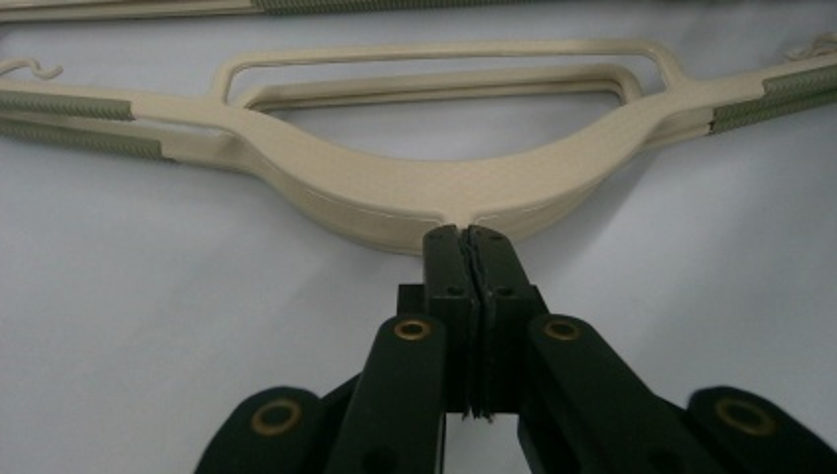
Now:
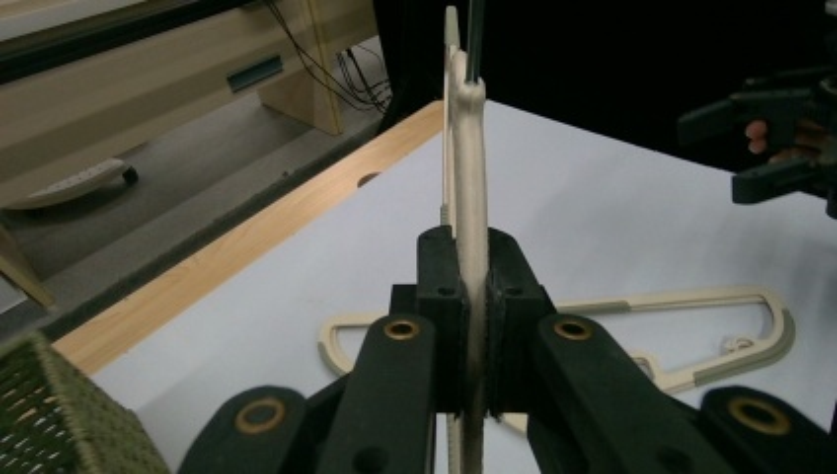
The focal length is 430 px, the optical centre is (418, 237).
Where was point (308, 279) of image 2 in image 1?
out of view
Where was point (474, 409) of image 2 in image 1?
on the gripper
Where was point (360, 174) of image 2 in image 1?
out of view
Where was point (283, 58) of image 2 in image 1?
out of view
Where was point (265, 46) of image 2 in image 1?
out of view
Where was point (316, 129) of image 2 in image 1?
out of view
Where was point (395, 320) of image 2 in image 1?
on the gripper
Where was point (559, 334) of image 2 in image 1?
on the gripper
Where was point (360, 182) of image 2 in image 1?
out of view
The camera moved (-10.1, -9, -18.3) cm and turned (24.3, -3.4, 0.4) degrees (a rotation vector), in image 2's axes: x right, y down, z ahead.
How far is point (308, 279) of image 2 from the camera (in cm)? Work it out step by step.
Same point in image 1: out of view, so can't triangulate
Estimated depth ≈ 45.3 cm
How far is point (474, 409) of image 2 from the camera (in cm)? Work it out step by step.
Same point in image 1: it moves with the camera, so can't triangulate
Estimated depth ≈ 8.4 cm
